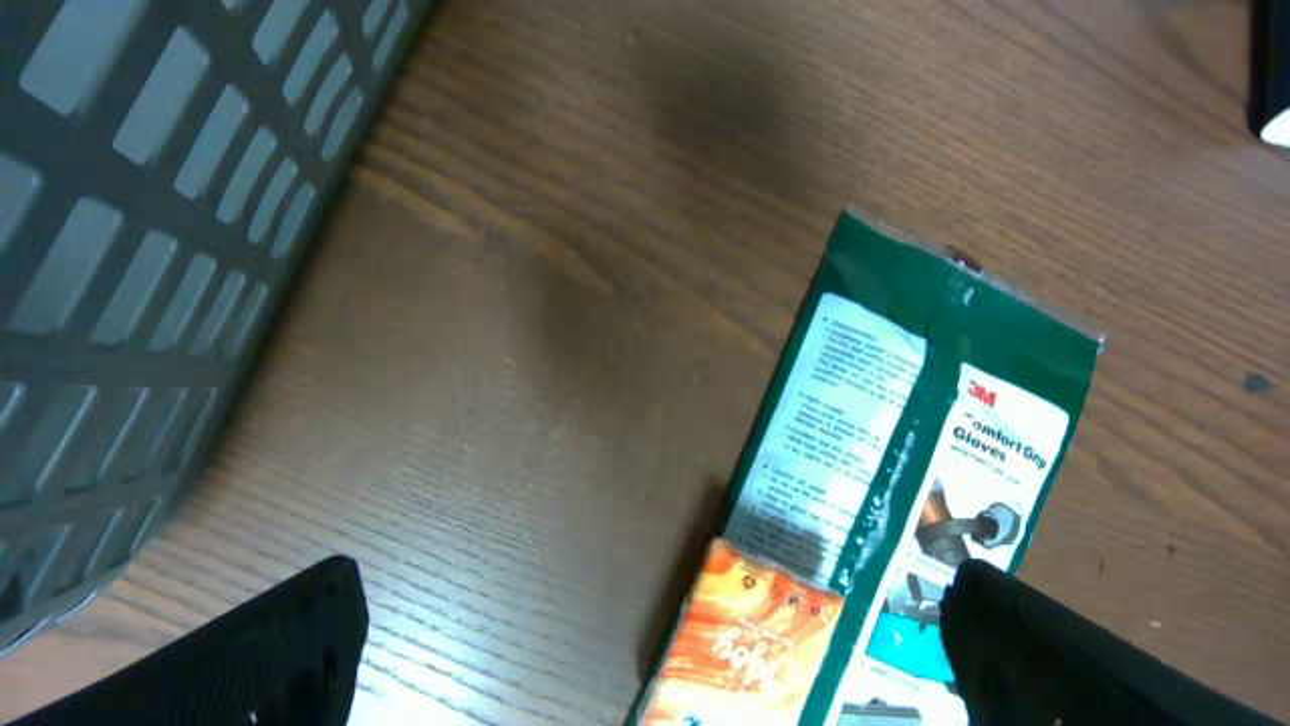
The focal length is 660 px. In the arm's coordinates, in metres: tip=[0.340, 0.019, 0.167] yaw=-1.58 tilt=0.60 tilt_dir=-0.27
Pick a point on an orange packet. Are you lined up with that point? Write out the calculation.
Orange packet: at (758, 618)
Going straight down, the gripper lands at: (571, 498)
Gap right in the image ≈ 0.065 m
Gap up in the image ≈ -0.038 m
Image right, in the arm's axes = (cos(yaw), sin(yaw)) = (cos(-1.58), sin(-1.58)) = (-0.009, -1.000)
Image up, in the arm's axes = (-sin(yaw), cos(yaw)) = (1.000, -0.009)
Move = gap right · image right + gap up · image up = 0.065 · (-0.009, -1.000) + (-0.038) · (1.000, -0.009) = (-0.039, -0.065) m
Target = tip + move = (0.340, 0.019) + (-0.039, -0.065) = (0.301, -0.046) m
Length of the move = √((-0.039)² + (-0.065)²) = 0.076 m
Lined up (within 0.02 m)? 0.076 ≥ 0.02, so no
